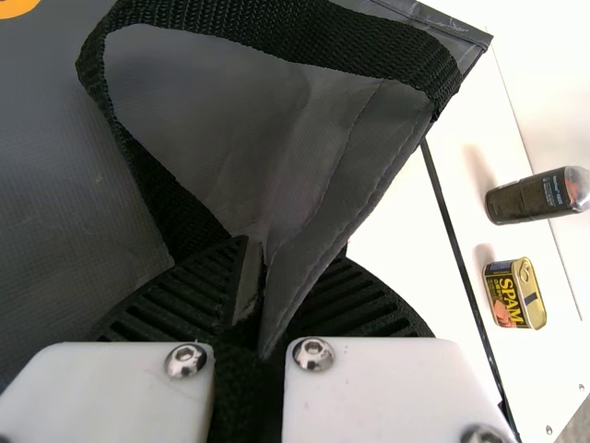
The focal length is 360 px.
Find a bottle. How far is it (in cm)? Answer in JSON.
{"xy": [556, 193], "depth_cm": 47.5}
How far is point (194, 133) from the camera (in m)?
0.23
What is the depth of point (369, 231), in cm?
42.1
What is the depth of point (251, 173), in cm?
21.4
